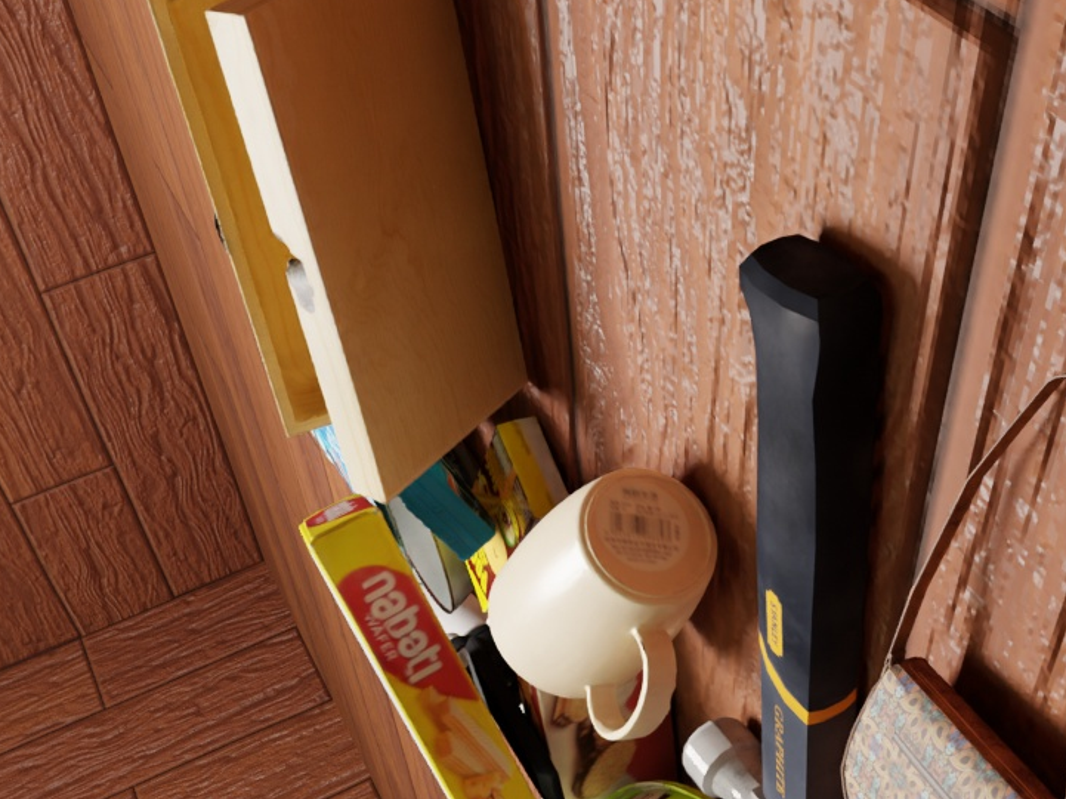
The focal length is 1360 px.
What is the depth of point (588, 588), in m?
0.555
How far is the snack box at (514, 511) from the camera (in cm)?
80.7
